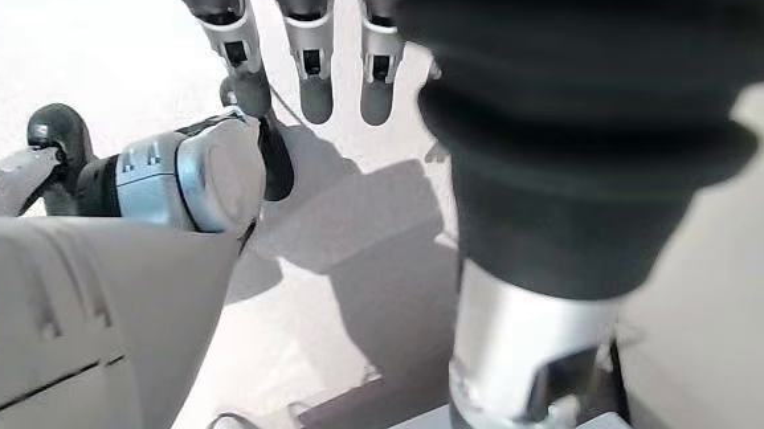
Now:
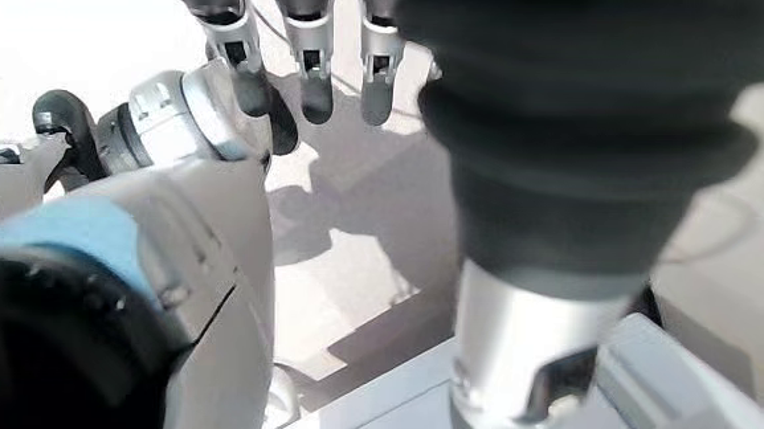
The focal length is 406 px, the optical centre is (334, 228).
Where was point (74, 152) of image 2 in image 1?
[64, 169]
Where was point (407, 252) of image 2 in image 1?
[388, 314]
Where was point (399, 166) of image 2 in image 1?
[392, 226]
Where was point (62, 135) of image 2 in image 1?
[53, 151]
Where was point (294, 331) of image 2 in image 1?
[259, 381]
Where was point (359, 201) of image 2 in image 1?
[347, 256]
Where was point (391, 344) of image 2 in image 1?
[358, 408]
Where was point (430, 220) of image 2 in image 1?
[416, 285]
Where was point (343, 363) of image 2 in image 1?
[306, 422]
